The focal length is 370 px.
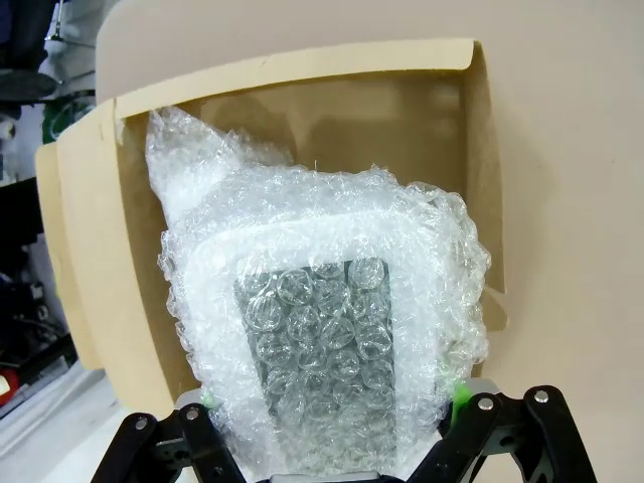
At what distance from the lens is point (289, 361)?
0.305ft

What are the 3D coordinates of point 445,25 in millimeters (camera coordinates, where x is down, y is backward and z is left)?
(-136, -188, -73)

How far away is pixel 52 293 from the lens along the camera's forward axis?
1.757 metres

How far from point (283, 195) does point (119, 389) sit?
0.867ft

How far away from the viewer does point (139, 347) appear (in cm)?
21.3

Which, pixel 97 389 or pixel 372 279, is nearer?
pixel 372 279

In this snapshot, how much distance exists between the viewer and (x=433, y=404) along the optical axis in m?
0.100

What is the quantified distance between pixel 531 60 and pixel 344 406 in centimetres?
21.6

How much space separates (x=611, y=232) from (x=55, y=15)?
5.466 ft

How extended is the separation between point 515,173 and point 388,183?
0.500 ft

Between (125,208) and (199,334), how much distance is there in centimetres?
13.0

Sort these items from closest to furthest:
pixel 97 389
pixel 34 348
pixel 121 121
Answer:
1. pixel 121 121
2. pixel 97 389
3. pixel 34 348

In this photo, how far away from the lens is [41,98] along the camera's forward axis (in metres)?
1.164

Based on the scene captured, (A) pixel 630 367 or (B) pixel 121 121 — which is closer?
(B) pixel 121 121

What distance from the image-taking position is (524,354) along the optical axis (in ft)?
0.766

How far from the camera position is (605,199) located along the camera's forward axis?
18.9 cm

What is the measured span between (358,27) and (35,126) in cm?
202.6

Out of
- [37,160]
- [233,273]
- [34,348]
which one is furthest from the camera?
[34,348]

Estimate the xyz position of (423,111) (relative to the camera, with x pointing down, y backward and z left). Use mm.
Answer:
(-82, -205, -58)

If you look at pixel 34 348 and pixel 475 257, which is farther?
pixel 34 348

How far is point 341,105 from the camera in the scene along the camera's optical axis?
217 mm

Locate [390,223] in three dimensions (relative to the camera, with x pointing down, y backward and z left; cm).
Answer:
(-0.5, -8.2, -1.5)

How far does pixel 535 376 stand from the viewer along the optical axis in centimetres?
23.5
